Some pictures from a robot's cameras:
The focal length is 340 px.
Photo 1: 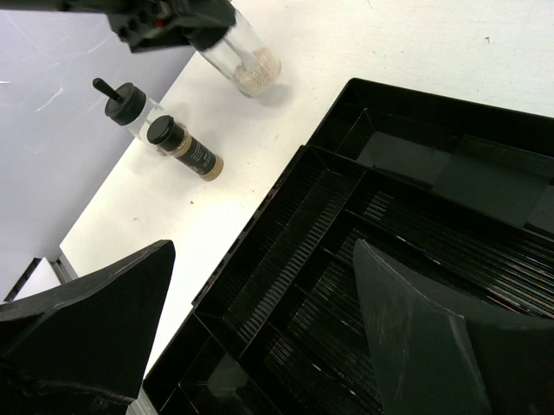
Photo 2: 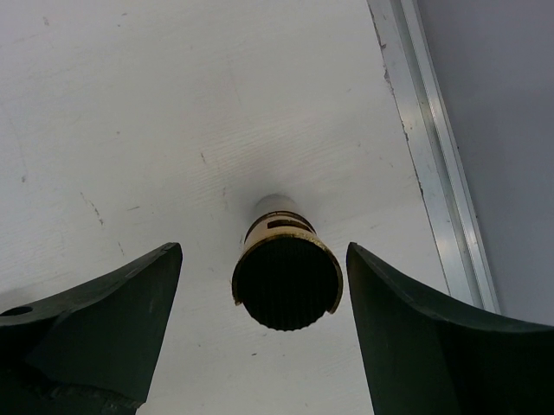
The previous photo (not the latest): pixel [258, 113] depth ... 49 cm
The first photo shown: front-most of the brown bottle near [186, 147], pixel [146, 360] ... pixel [146, 360]
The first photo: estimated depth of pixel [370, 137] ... 38 cm
